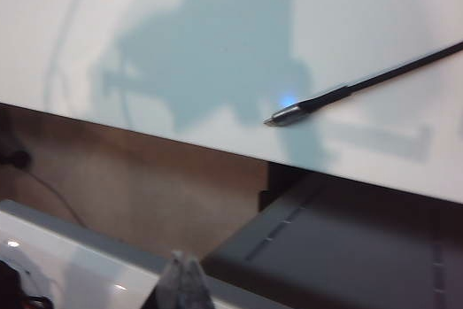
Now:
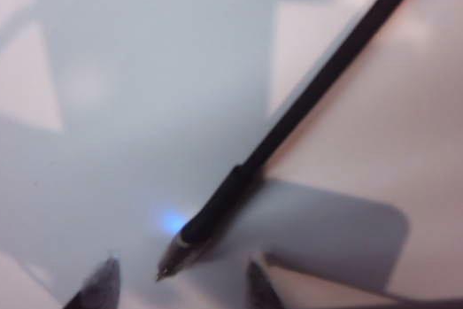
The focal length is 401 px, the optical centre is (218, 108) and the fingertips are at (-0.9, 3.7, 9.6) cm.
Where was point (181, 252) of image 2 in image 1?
[293, 112]
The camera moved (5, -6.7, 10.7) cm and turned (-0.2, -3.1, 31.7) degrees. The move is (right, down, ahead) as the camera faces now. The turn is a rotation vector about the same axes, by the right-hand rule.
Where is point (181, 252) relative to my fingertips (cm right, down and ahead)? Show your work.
In image 1: (293, 112)
Lens distortion: small
With the camera's turn undone = (293, 112) rotated by (0.2, 3.1, -31.7) degrees = (305, 64)
Disparity in y = 64 - 252 = -188 px
Pixels from centre = 64 - 108 = -44 px
Depth = (focal length * move down - pixels from centre * move ahead) / disparity = (401 * (-6.7) - (-44) * 10.7) / (-188) = (-2686.7 - (-470.8)) / (-188) = -2215.9 / (-188) = 11.8 cm
Right of the camera = (x - centre x) * depth / focal length = (181 - 218) * 11.8 / 401 = -1.1 cm
Down from the camera = (y - centre y) * depth / focal length = (252 - 108) * 11.8 / 401 = 4.2 cm
Offset = (right, down, depth) - fingertips = (-1.1, 4.2, 11.8) - (-0.9, 3.7, 9.6) = (-0.2, 0.5, 2.2) cm
Is that point where the fingertips would close? no
